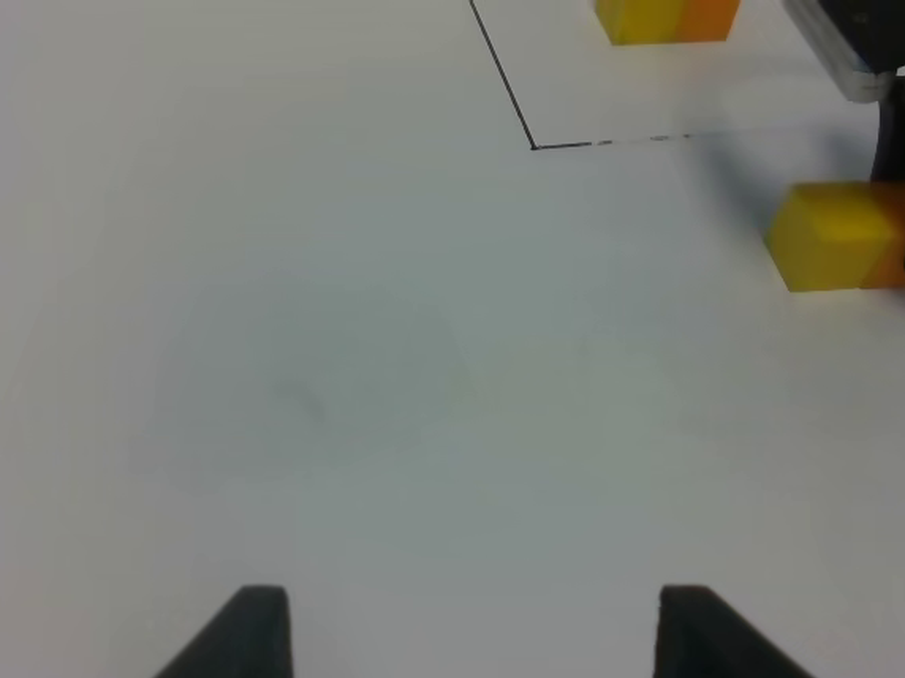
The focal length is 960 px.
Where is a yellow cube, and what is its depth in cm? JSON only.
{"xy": [836, 237], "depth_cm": 45.7}
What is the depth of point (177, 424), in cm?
41.9
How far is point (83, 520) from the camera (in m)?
0.389
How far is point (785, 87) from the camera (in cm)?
58.3
